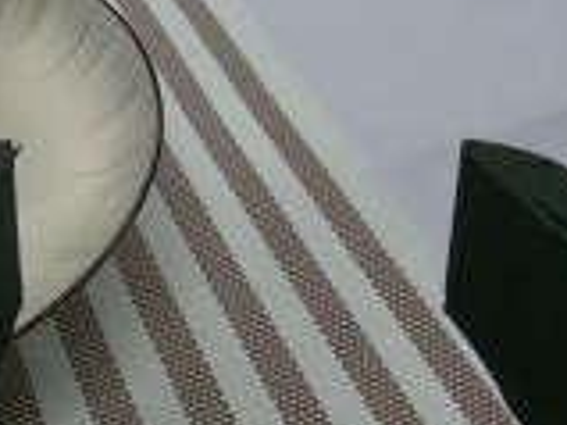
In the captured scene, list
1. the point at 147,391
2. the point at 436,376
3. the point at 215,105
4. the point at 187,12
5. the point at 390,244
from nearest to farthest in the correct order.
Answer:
the point at 147,391
the point at 436,376
the point at 390,244
the point at 215,105
the point at 187,12

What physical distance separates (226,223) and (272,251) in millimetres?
17

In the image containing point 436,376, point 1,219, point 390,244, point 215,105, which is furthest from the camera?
point 215,105

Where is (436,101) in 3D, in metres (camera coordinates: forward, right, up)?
(0.297, 0.056, 0.042)

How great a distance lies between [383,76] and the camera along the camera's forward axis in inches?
11.82

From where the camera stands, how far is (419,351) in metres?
0.227

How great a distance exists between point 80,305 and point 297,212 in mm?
75

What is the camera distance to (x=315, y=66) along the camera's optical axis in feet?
0.975

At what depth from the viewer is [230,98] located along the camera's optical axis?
27.7 cm

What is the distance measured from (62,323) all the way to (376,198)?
109 mm

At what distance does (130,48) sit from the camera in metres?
0.237

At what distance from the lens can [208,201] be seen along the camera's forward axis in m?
0.246

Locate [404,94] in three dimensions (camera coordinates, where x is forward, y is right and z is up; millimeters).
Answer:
(295, 44, 44)

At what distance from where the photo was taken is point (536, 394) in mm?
90

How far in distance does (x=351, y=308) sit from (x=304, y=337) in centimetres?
1.7

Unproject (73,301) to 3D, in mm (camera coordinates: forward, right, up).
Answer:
(214, -59, -25)

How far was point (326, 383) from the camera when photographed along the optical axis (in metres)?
0.215

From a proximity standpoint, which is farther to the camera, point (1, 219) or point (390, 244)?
point (390, 244)

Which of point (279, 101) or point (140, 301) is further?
point (279, 101)

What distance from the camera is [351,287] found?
9.28 inches

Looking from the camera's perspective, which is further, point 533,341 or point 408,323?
point 408,323

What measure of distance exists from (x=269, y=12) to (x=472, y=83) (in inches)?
3.32

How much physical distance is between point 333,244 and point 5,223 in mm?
162
